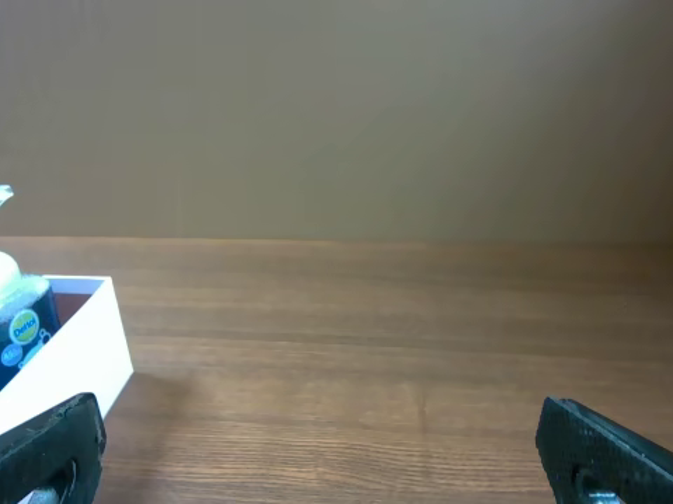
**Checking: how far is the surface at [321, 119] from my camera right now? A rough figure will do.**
57 centimetres.

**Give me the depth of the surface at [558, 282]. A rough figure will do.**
54 centimetres.

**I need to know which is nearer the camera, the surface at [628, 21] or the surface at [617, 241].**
The surface at [628, 21].

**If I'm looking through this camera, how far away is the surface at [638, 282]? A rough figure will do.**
54 centimetres.

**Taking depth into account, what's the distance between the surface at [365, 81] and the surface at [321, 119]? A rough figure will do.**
7 centimetres.

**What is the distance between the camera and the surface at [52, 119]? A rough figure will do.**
57 centimetres.

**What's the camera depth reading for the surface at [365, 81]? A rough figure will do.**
54 centimetres.

